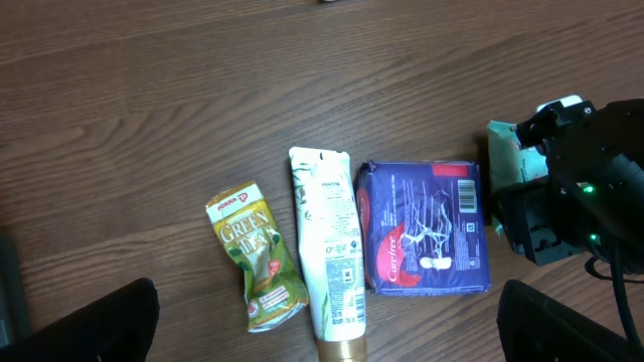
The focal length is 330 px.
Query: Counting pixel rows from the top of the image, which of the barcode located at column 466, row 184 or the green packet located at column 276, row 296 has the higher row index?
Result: the green packet
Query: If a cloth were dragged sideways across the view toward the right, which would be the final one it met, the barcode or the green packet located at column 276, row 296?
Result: the barcode
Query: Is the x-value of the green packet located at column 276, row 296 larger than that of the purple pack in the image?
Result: no
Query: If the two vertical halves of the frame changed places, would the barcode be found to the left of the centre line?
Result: yes
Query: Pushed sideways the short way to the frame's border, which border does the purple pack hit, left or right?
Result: right
